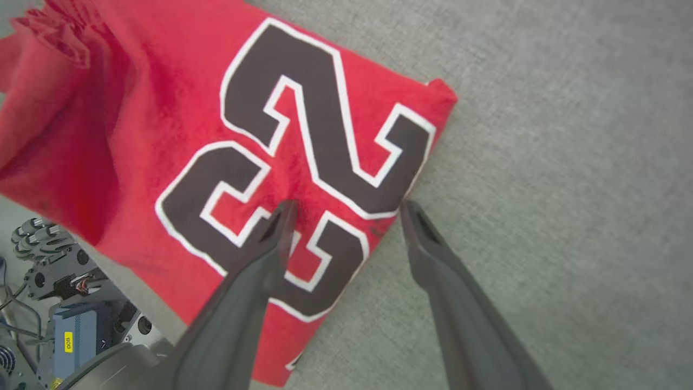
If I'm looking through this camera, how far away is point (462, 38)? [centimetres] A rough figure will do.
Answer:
12 centimetres
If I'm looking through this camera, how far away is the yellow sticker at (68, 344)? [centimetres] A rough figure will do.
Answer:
38 centimetres
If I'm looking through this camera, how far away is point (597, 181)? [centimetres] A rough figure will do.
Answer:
11 centimetres
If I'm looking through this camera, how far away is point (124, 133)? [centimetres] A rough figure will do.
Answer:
14 centimetres
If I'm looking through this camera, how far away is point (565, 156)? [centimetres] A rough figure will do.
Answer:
11 centimetres
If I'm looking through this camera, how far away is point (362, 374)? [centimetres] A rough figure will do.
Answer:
13 centimetres
